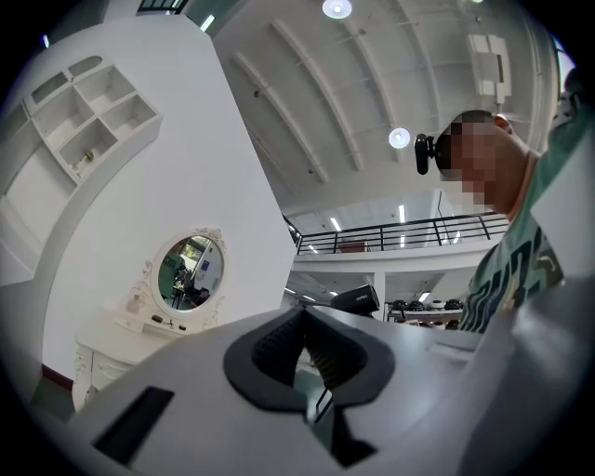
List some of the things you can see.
Gripper jaws, a person, a mirror, wall shelves, a railing, ceiling lights
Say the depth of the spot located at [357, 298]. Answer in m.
Approximately 0.31 m.
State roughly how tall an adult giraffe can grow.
About 5 to 6 metres
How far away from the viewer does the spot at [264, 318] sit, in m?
That's 0.08 m.
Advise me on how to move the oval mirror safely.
Hold it firmly by its sturdy frame with both hands and avoid pressing on the glass or the delicate carvings.
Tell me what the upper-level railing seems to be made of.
It seems to be made of dark-painted metal.
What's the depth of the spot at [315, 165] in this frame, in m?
Somewhere near 5.04 m.
